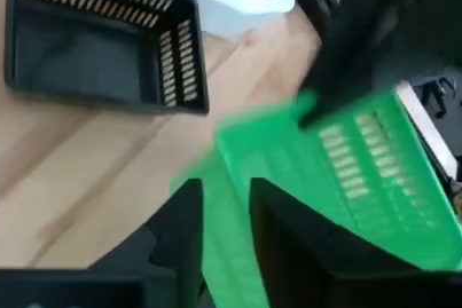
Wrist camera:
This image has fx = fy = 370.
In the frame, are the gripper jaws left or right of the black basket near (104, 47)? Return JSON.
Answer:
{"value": "right"}
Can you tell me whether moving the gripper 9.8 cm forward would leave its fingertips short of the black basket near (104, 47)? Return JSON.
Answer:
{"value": true}
